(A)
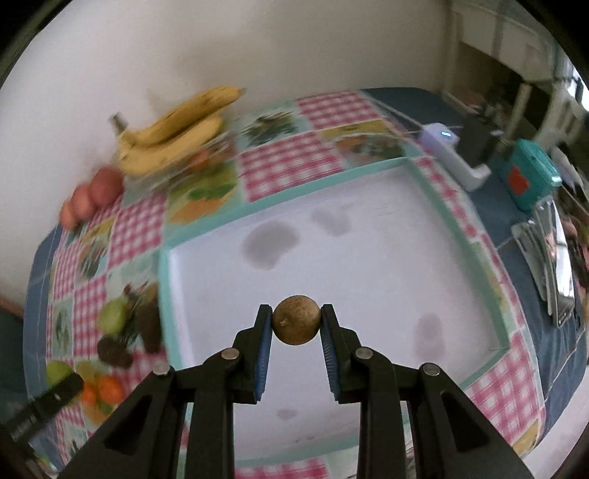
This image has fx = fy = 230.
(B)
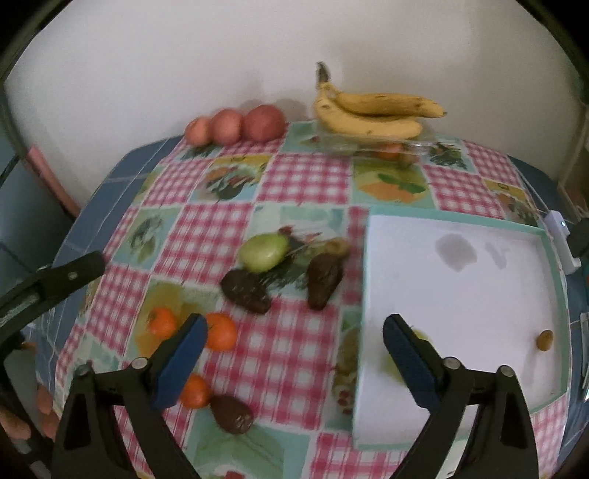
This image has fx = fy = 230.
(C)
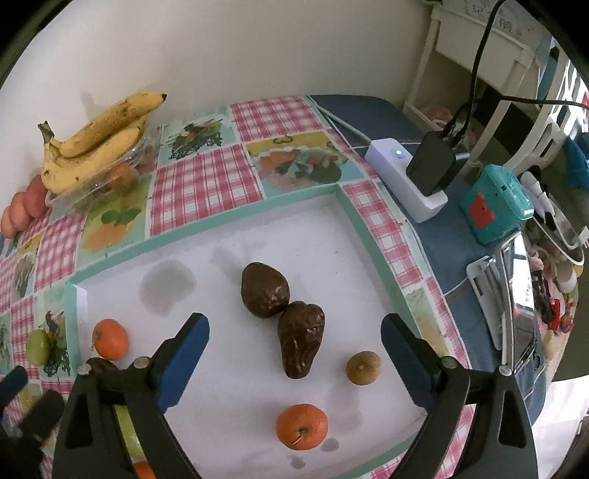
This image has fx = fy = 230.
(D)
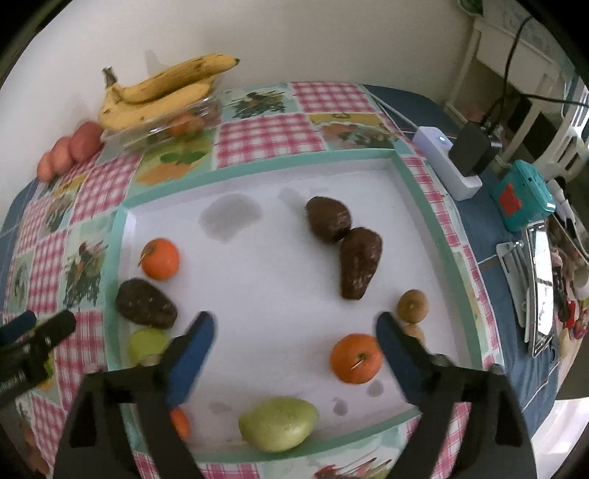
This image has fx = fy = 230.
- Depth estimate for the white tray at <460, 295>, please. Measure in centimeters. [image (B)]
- 18.7 cm
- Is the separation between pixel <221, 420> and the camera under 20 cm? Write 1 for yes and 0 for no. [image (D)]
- 1
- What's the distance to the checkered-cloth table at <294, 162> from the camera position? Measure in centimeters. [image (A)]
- 27.4 cm
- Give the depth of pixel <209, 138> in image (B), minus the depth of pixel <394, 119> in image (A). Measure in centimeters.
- 10.6 cm
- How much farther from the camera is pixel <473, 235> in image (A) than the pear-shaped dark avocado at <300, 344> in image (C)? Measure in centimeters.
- 5.9 cm
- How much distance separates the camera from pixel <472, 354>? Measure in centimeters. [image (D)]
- 13.3 cm
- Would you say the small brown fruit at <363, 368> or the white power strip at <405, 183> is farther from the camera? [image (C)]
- the white power strip
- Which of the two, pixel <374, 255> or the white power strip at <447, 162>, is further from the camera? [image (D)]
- the white power strip at <447, 162>
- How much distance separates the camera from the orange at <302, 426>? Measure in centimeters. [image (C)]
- 11.5 cm
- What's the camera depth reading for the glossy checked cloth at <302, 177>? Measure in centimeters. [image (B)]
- 30.9 cm
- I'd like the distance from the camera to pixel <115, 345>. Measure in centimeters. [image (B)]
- 21.4 cm
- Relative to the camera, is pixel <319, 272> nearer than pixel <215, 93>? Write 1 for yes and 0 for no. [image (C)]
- 1
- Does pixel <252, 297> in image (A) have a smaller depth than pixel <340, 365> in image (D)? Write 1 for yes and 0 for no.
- 0
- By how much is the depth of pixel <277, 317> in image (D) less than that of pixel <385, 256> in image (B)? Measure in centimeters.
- 6.0 cm
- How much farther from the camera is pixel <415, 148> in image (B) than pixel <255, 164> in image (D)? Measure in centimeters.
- 6.8 cm
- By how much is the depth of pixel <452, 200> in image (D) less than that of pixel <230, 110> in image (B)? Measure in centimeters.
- 15.2 cm
